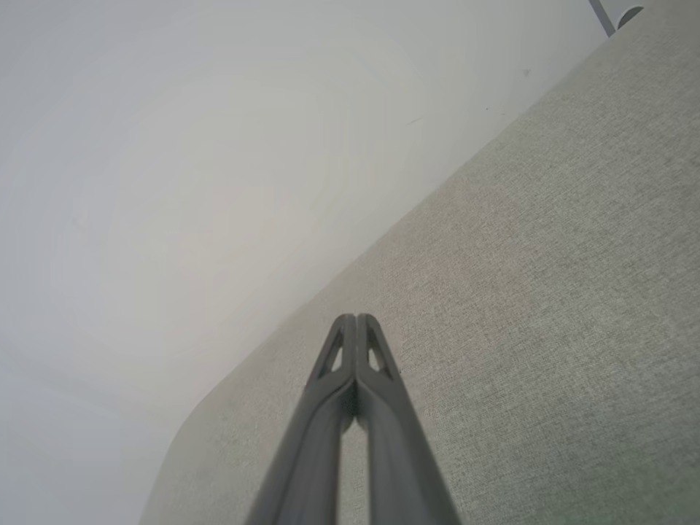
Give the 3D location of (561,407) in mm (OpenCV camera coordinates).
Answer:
(93, 64, 156)

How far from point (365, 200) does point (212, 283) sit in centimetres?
30.8

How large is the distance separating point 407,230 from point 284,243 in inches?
13.18

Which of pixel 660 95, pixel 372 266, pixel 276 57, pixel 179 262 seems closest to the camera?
pixel 660 95

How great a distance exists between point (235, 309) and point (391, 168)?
0.386m

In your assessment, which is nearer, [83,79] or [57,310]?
[83,79]

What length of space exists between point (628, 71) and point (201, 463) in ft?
1.838

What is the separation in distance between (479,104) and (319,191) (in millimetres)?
277

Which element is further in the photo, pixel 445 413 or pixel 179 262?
pixel 179 262

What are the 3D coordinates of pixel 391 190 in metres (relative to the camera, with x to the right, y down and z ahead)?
(0.069, -0.120, 0.601)

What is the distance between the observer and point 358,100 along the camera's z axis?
51.6cm

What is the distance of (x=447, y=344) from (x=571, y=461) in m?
0.092

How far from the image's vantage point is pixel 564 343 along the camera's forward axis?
170 millimetres

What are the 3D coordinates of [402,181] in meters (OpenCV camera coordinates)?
(0.086, -0.133, 0.589)

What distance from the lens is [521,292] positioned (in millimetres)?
204

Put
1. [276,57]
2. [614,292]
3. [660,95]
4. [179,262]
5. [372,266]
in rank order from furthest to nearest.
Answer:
1. [179,262]
2. [276,57]
3. [372,266]
4. [660,95]
5. [614,292]

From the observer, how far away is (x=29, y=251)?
58.8cm

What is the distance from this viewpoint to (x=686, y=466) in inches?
4.55

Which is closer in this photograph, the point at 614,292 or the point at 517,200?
the point at 614,292

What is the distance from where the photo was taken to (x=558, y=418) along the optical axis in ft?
0.506

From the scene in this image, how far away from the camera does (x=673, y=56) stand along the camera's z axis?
22.3 centimetres

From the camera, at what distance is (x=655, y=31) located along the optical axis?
9.98 inches

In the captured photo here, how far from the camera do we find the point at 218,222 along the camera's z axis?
0.602 metres
